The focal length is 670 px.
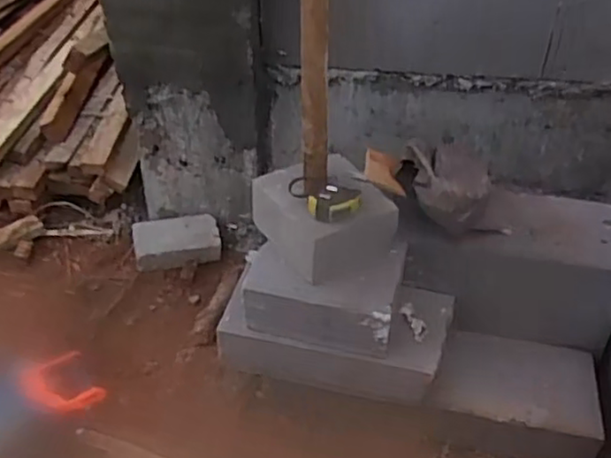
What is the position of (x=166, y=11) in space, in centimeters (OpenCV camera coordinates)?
(-28.6, -44.7, 137.1)

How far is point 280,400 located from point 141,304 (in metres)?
0.419

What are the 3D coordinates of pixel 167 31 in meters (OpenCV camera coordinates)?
(-0.291, -0.416, 1.403)

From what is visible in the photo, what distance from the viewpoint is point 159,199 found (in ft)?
5.430

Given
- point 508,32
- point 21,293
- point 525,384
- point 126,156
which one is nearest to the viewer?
point 525,384

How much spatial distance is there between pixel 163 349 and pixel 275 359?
13.63 inches

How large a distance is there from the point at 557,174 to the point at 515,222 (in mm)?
372

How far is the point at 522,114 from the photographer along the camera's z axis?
1471 millimetres

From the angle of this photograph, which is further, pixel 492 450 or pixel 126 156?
pixel 126 156

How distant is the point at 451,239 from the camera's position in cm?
119.9

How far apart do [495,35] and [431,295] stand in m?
0.559

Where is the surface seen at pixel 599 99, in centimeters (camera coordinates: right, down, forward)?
(63.7, -28.0, 144.8)

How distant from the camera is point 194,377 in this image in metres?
1.355

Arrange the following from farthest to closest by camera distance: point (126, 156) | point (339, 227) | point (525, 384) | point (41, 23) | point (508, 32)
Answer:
point (41, 23) → point (126, 156) → point (508, 32) → point (525, 384) → point (339, 227)

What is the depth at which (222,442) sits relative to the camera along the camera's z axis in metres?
1.220

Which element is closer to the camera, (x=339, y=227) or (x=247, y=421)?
(x=339, y=227)

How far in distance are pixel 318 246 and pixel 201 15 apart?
0.591 m

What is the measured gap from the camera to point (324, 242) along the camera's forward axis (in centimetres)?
110.1

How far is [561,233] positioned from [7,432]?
3.522ft

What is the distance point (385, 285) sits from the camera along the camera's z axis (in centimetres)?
115.2

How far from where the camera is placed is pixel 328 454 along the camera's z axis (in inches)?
47.77

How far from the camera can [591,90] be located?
4.716 feet

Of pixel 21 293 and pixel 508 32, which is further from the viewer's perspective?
pixel 21 293
